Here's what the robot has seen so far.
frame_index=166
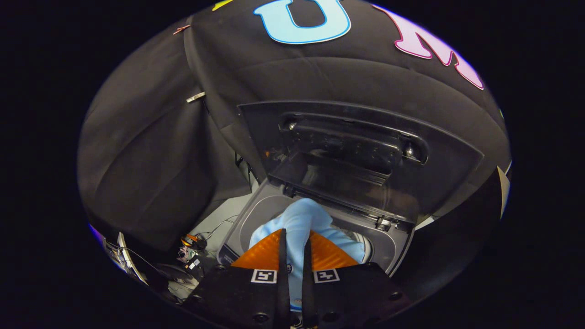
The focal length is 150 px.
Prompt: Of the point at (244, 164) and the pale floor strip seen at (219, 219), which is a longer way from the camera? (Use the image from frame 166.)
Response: the point at (244, 164)

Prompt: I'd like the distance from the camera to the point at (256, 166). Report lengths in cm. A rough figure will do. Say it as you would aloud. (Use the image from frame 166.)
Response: one hundred six centimetres

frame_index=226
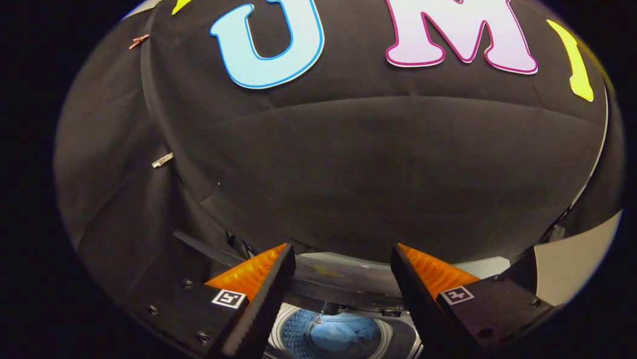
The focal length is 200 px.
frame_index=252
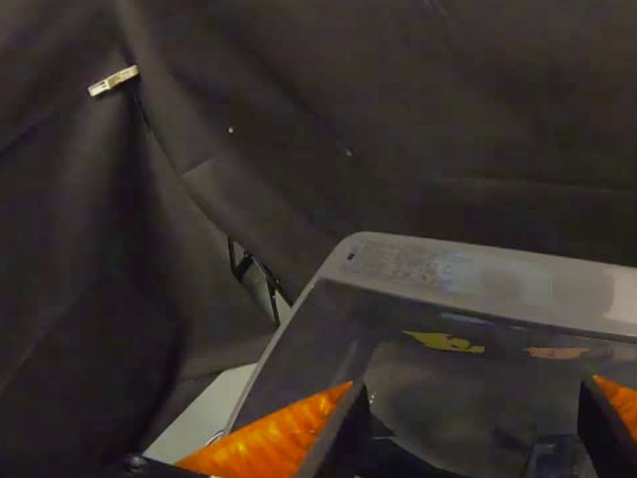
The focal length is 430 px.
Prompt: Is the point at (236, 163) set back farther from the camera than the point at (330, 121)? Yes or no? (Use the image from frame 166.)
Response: yes

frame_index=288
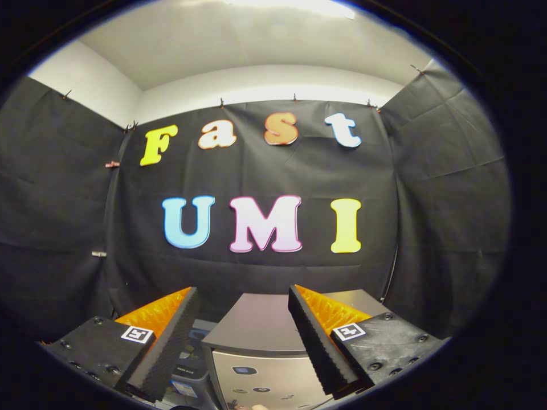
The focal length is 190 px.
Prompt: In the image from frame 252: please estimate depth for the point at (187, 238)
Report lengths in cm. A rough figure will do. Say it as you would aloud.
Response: one hundred five centimetres

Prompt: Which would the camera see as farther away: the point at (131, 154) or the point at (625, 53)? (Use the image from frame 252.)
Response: the point at (131, 154)

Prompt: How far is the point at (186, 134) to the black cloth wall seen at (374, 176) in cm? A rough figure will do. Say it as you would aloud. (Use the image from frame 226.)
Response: seventy centimetres

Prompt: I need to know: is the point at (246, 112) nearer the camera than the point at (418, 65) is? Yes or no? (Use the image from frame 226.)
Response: no

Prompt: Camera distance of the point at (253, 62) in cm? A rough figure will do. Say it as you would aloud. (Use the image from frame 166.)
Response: forty centimetres

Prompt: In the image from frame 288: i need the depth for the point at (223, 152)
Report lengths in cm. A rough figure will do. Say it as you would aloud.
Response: ninety-nine centimetres

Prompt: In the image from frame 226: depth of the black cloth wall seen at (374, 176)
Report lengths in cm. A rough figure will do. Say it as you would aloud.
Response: forty-seven centimetres

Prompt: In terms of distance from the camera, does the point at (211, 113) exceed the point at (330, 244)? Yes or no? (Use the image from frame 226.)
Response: no

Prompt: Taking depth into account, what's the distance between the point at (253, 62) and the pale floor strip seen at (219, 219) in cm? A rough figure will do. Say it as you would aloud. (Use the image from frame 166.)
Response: one hundred seventeen centimetres

